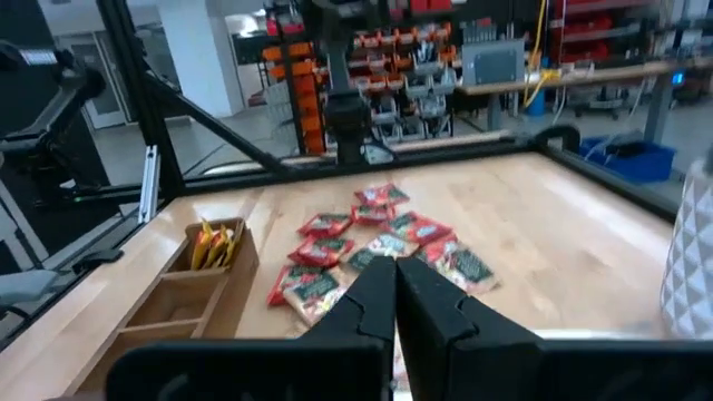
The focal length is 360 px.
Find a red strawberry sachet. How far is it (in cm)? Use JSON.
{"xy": [328, 224], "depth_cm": 50.8}
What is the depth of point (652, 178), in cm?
228.5
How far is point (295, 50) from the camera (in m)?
2.408
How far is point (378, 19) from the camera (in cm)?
47.3
